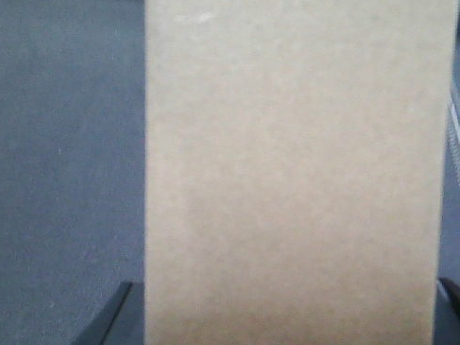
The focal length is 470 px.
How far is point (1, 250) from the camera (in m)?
0.391
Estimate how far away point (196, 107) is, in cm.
7.4
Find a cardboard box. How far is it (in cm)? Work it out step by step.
Pixel: (298, 200)
Edges: (146, 199), (441, 199)
Size in pixels = 441 − 146 = 295 px
Physical size ≈ 4.8 cm
Depth = focal length × physical size / size in pixels = 470 × 4.8 / 295 = 7.6 cm
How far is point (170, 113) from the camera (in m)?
0.074
